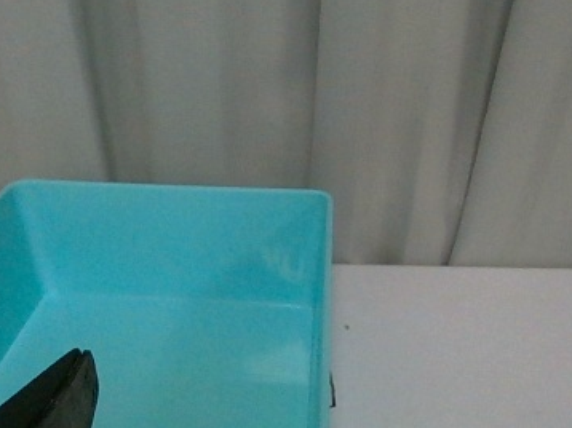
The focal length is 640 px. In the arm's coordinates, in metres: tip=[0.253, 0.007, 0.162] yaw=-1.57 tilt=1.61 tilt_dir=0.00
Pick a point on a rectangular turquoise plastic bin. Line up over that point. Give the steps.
Rectangular turquoise plastic bin: pixel (166, 313)
Going straight down, the gripper lands: below the image
Error right in the image: about -0.094 m
Error up in the image: about 0.330 m
Image right, in the arm's axes = (cos(yaw), sin(yaw)) = (cos(-1.57), sin(-1.57)) = (0.001, -1.000)
Image up, in the arm's axes = (-sin(yaw), cos(yaw)) = (1.000, 0.001)
Move = error right * image right + error up * image up = -0.094 * (0.001, -1.000) + 0.330 * (1.000, 0.001) = (0.330, 0.094) m
Target = tip + move = (0.253, 0.007) + (0.330, 0.094) = (0.583, 0.101) m
Length of the move = sqrt(0.330^2 + 0.094^2) = 0.343 m
Already lined up (within 0.02 m)? 0.343 >= 0.02, so no
